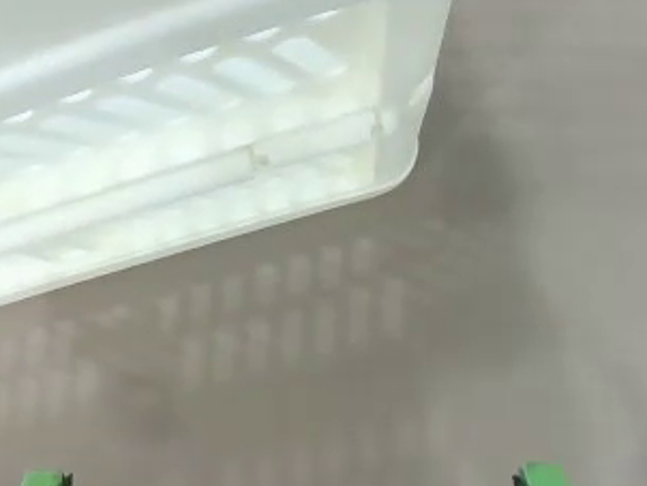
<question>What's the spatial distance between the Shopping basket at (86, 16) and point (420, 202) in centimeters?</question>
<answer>18.5 cm</answer>
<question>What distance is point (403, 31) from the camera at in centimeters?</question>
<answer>13.3 cm</answer>
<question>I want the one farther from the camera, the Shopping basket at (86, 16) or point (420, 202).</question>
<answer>Point (420, 202)</answer>
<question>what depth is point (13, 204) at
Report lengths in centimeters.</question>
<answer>15.9 cm</answer>
